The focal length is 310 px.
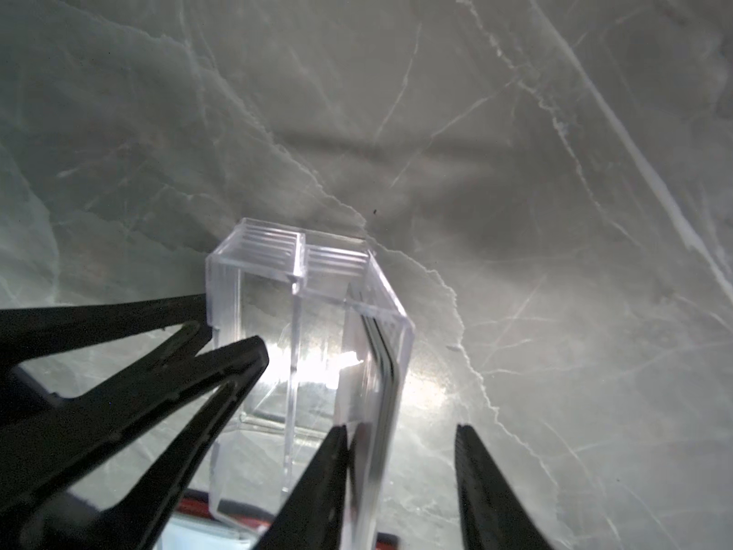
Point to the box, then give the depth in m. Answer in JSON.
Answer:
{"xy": [303, 305], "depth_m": 0.150}

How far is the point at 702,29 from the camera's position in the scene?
0.095m

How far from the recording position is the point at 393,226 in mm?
134

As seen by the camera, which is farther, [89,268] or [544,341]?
[89,268]

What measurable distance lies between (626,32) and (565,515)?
0.704ft

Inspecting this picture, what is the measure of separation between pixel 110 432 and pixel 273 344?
75mm

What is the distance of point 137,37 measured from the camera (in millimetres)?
133

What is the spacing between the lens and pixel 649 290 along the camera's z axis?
12.1 cm

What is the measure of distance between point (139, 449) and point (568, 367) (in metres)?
0.238

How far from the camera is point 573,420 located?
144 millimetres

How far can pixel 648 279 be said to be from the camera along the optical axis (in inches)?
4.73

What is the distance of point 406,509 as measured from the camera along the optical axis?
0.177 m

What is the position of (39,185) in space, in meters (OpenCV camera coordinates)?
(-0.150, -0.039, 0.160)

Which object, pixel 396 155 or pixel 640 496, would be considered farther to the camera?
pixel 640 496

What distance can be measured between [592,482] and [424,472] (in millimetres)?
87

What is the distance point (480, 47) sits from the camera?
110 mm

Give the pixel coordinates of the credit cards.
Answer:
[384, 362]

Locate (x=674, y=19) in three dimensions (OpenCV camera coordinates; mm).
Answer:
(109, -85, 96)
